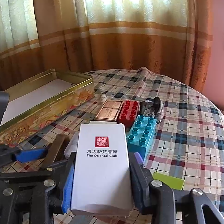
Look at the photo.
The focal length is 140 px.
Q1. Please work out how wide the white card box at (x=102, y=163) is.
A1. about 0.039 m

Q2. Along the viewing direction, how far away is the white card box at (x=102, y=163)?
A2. about 0.099 m

